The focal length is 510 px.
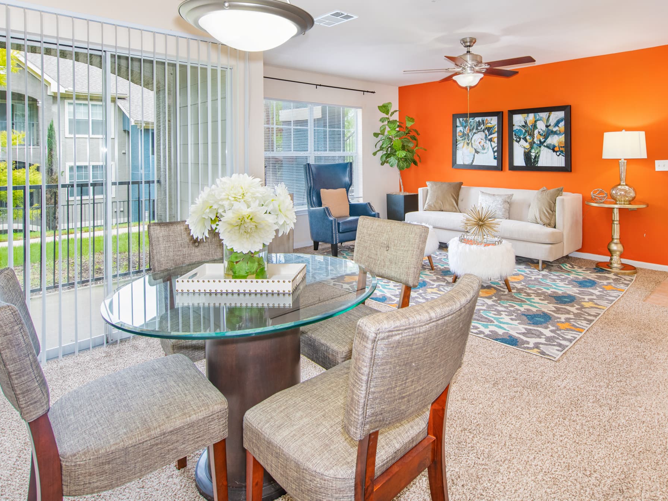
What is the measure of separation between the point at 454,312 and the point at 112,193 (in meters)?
2.63

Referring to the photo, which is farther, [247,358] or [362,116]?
[362,116]

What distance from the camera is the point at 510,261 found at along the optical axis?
4251 millimetres

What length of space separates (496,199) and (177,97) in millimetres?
3842

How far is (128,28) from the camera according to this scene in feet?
10.2

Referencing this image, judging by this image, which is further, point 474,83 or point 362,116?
point 362,116

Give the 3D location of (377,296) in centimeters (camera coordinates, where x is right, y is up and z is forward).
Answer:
(39, -39, 442)

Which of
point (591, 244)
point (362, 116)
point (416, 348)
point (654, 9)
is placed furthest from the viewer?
point (362, 116)

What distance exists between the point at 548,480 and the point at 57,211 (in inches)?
111

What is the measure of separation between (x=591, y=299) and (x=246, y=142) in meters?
3.00

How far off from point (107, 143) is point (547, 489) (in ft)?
9.41

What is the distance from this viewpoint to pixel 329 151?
709 centimetres

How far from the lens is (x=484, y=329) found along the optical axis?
11.3ft

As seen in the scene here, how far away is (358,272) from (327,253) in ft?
13.3

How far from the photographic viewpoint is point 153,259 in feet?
8.17

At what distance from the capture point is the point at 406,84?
7.38 meters

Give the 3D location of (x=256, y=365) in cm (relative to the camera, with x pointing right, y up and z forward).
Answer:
(-26, -39, 176)

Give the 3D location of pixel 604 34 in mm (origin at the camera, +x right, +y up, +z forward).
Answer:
(2428, 1938, 4432)

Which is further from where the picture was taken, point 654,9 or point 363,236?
point 654,9

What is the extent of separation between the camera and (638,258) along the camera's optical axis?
204 inches

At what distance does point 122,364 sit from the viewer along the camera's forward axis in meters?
3.00

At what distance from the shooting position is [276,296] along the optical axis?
5.99 feet

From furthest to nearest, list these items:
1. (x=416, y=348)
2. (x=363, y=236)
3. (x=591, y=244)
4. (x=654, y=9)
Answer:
(x=591, y=244) → (x=654, y=9) → (x=363, y=236) → (x=416, y=348)
